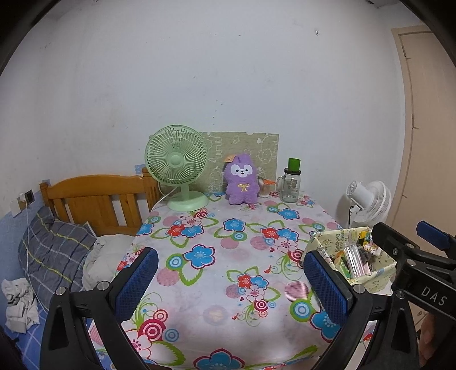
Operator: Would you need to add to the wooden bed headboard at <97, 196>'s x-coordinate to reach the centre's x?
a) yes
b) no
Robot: a)
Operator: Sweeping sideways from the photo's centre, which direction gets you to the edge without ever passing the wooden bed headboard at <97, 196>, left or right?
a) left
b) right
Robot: b)
